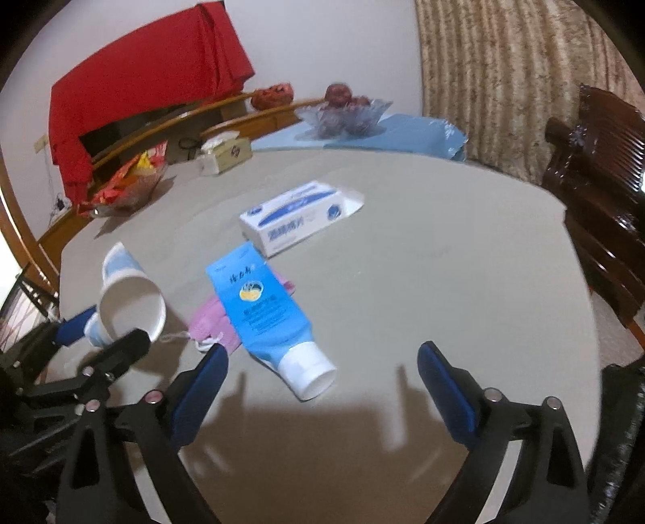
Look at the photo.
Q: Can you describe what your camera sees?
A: Black gripper jaws reach over a round, light-colored table holding a blue tube with a white cap, a pink face mask, a cup on its side, a white and blue box and a bowl of fruit, with a dark wooden chair and a patterned curtain behind.
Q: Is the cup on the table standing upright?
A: No, the cup is lying on its side.
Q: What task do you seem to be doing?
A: Possibly picking up or tidying tabletop items
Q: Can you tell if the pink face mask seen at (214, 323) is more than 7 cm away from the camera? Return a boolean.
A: true
